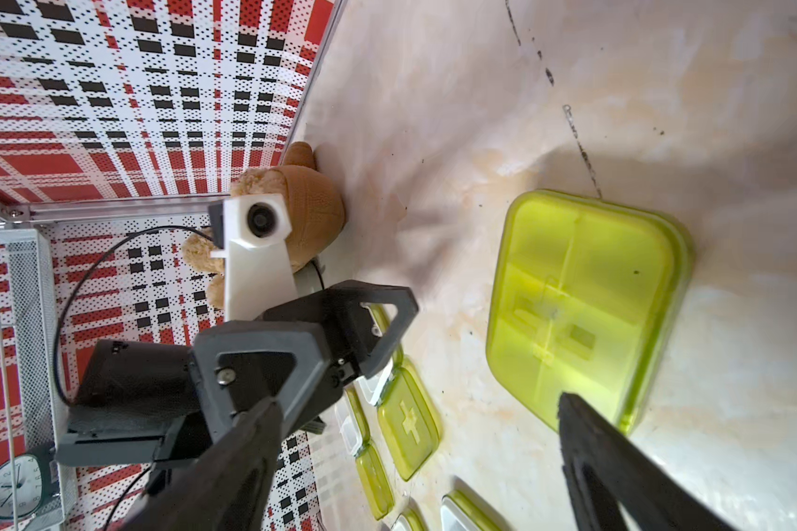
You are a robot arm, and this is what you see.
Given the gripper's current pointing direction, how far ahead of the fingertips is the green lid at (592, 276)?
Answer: 39 millimetres.
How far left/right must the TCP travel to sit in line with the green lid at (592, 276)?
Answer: Right: 66 millimetres.
